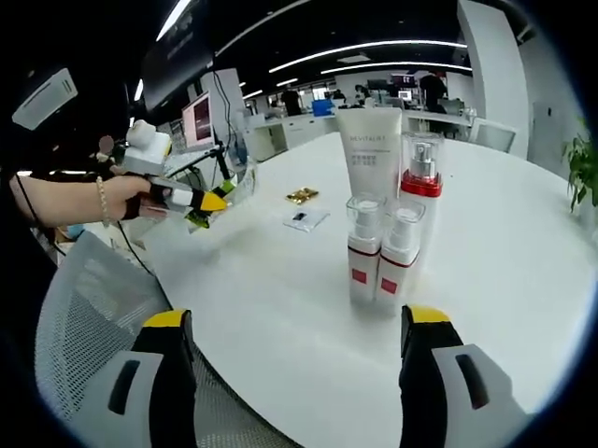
Input: So how far away from us is the white tube seen at 370,149 in this picture? In centimetres, please.
Output: Approximately 15.7 cm
Input: How long would a straight line from the gold packet seen at 301,196 to the white tube seen at 370,149 be? In centimetres, please.
Output: Approximately 30.4 cm
Input: Which one's nearer, the spot at 291,327 or the spot at 345,91?
Output: The spot at 291,327
Input: How far is it from the spot at 345,91 over to the red-collared bottle seen at 421,187? In centimetres, please.
Output: Approximately 577.2 cm
Input: What's the straight distance from the spot at 291,327 over to the spot at 355,206? In centimetres, please.
Output: Approximately 14.4 cm
